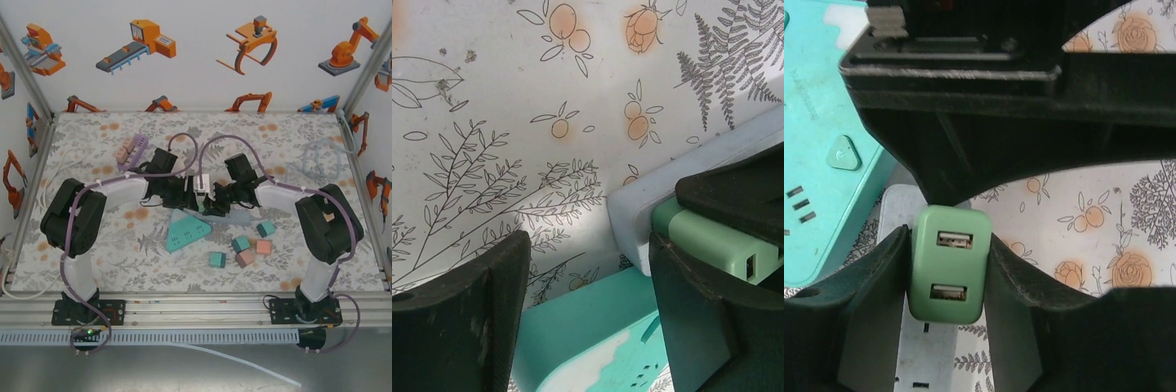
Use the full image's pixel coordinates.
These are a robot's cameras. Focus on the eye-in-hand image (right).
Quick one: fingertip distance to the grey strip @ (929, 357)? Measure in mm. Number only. 58
